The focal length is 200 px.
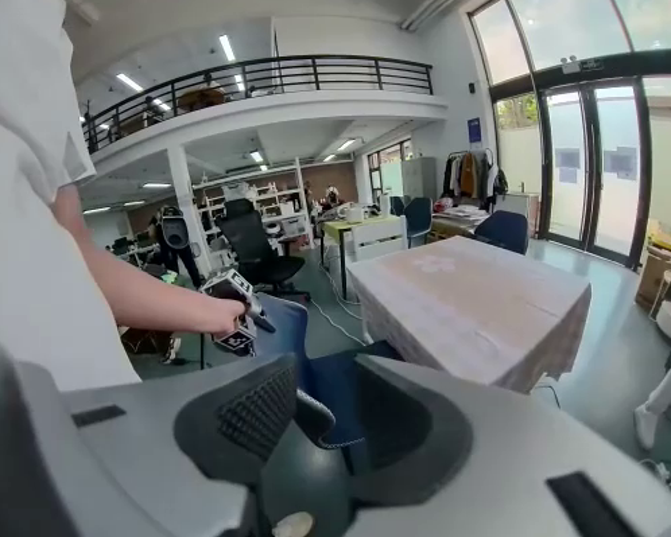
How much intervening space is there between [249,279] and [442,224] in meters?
2.891

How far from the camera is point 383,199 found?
182.9 centimetres

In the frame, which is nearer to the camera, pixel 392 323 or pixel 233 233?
pixel 392 323

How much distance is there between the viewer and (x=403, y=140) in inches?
198.50

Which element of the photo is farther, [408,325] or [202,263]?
[202,263]

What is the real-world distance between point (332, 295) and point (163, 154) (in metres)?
4.021

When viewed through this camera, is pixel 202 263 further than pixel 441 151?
No

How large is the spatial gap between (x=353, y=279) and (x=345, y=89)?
3.794 metres

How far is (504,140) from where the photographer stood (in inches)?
101.88

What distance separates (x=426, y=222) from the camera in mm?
2318

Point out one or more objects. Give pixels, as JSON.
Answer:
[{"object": "chair", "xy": [336, 385]}]

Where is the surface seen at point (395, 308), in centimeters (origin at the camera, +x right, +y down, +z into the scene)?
(16.8, 11.4, 56.1)

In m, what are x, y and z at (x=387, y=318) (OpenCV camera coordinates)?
(0.151, 0.146, 0.584)

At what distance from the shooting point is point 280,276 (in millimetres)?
1736

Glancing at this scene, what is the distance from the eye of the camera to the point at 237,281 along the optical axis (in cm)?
41.6

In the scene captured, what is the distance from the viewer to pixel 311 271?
114.34 inches

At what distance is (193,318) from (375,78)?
4.805 metres

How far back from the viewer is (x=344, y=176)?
242.66 inches
